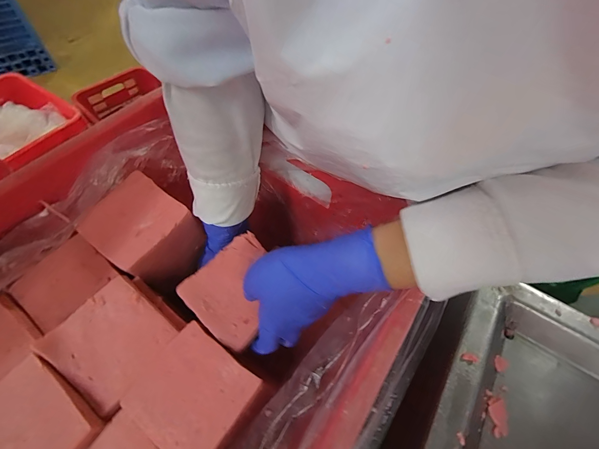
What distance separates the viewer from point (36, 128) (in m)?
0.904

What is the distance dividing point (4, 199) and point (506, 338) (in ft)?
1.679

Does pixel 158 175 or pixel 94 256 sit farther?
pixel 158 175

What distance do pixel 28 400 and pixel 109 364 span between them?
0.060 metres

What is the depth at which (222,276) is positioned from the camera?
0.299 metres

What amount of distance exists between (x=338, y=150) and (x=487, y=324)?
242mm

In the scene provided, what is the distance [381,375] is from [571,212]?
0.487 ft

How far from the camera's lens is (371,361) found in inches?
8.07

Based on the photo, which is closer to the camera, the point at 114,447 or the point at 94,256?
the point at 114,447

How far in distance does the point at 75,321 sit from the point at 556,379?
47.6cm

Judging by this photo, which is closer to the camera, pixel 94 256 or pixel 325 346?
pixel 325 346

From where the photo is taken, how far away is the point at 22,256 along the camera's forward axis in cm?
28.1

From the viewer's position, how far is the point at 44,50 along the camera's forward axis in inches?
72.61

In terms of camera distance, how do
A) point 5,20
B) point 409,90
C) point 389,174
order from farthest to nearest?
point 5,20 → point 389,174 → point 409,90

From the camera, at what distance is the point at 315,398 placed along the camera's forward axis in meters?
0.256

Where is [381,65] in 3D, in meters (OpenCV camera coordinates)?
(0.037, -0.071, 0.129)

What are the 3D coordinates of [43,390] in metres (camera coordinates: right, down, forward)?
(-0.215, 0.139, 0.243)

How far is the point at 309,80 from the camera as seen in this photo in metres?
0.147

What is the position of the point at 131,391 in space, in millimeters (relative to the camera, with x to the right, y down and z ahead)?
(-146, 146, 252)

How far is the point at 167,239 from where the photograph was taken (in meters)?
0.316

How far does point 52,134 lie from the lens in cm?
87.8

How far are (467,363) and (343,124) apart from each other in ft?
0.833

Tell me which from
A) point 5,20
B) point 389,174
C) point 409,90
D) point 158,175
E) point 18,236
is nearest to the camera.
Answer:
point 409,90
